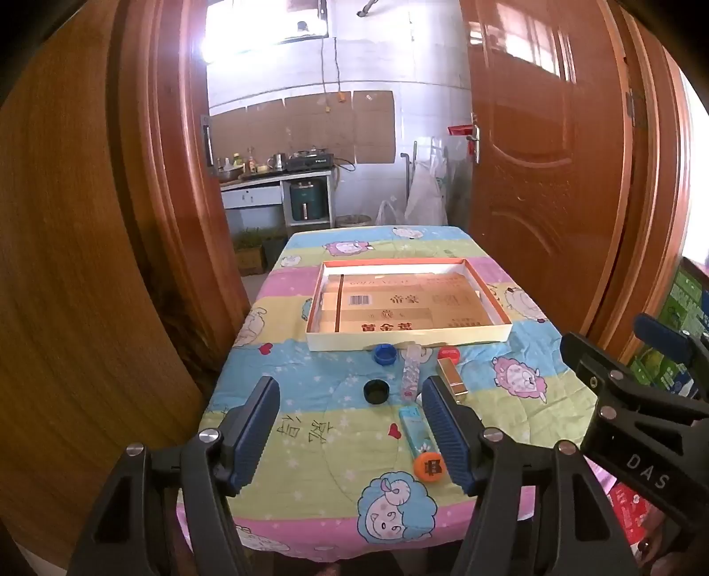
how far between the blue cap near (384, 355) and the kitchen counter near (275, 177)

Roughly 1656 millimetres.

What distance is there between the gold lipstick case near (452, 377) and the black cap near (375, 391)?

Roughly 93 millimetres.

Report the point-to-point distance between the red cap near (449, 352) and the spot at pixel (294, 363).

Roughly 207 millimetres.

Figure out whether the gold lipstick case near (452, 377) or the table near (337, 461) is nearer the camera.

The table.

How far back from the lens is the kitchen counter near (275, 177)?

Roughly 1610 millimetres.

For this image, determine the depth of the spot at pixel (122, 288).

Roughly 190 millimetres.

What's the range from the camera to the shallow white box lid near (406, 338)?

Roughly 361 millimetres.

